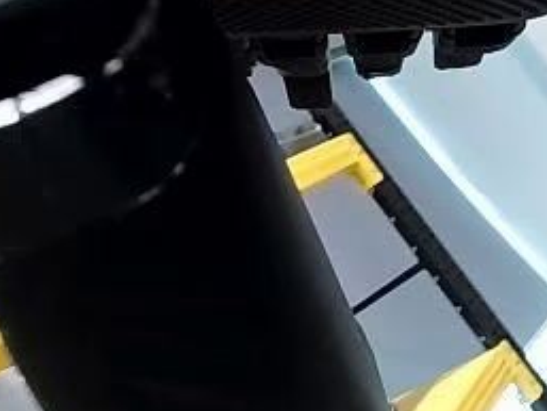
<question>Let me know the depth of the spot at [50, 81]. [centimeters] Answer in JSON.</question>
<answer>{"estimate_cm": 6.2}</answer>
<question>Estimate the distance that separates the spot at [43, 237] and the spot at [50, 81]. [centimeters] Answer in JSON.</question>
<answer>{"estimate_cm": 1.6}</answer>
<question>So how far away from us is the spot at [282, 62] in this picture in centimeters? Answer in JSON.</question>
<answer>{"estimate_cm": 11.2}</answer>
